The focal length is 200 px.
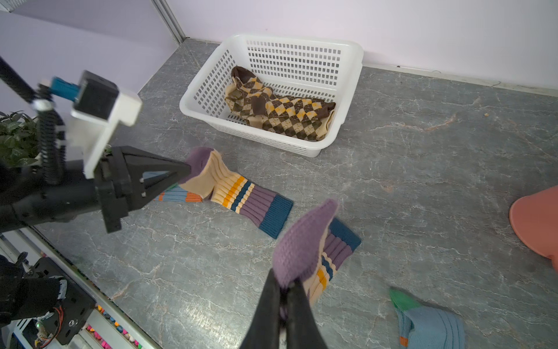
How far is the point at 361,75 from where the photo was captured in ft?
1.683

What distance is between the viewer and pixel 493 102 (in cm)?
41.7

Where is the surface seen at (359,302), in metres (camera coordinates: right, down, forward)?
(0.126, 0.197, 0.313)

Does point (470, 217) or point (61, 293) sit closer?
point (470, 217)

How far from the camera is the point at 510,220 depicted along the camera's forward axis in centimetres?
32.1

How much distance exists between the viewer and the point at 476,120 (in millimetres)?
406

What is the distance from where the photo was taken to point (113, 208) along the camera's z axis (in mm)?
208

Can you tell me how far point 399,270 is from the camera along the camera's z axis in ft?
1.055

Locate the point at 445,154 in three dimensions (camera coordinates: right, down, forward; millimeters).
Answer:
(327, -27, 388)

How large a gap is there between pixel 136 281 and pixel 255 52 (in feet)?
1.824

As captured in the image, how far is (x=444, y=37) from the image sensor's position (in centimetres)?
41.7

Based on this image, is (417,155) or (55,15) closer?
(417,155)

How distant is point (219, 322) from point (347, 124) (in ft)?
1.472

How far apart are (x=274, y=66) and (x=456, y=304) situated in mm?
572

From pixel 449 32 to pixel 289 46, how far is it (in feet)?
1.110

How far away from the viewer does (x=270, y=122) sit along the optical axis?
47.2 centimetres

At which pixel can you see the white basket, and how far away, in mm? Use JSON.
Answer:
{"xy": [352, 87], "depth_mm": 365}
